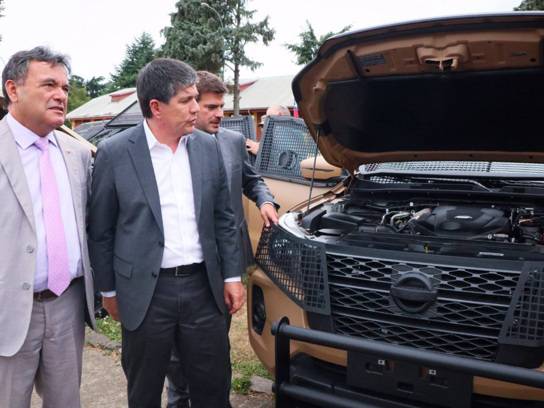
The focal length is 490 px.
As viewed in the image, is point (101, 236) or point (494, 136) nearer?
point (101, 236)

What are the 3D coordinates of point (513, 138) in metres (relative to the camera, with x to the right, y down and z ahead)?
(1.45, -0.39, 2.90)

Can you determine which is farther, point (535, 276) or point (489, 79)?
point (489, 79)

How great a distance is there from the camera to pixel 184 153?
2.33 metres

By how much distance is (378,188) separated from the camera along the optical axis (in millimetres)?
3169

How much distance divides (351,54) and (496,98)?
92 centimetres

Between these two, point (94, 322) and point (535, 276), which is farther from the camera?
point (94, 322)

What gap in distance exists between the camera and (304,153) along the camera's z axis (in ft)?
14.8

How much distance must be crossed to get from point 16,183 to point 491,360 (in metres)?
1.97

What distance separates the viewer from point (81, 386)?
3.26 m

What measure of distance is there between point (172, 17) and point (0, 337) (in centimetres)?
3175

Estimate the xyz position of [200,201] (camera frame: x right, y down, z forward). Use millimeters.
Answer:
(-331, -10, 2272)

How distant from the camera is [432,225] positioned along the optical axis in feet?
8.67

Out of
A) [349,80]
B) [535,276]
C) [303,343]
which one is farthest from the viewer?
[349,80]

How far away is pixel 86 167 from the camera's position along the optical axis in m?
2.30

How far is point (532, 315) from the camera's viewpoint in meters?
1.78

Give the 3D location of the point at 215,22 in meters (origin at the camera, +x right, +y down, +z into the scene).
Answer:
(-3.39, -10.89, 29.32)

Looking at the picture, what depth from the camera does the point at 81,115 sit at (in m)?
46.2

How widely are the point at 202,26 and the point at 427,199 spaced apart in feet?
93.5

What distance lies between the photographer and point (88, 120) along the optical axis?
45.4 meters

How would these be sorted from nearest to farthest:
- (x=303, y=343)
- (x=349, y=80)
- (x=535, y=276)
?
(x=535, y=276), (x=303, y=343), (x=349, y=80)

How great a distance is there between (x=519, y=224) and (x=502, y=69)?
2.68 ft

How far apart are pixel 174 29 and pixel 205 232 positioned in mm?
30085
